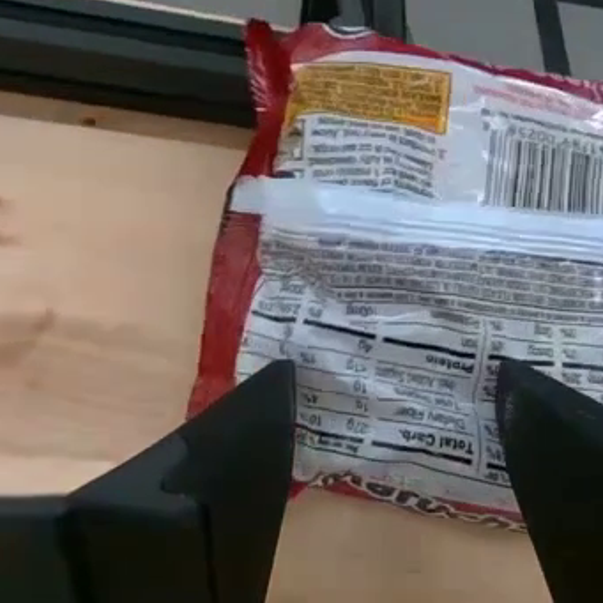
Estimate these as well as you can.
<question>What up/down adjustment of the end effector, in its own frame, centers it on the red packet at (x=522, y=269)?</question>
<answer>Up by 0.8 inches</answer>
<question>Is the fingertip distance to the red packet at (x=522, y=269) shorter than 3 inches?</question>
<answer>Yes</answer>
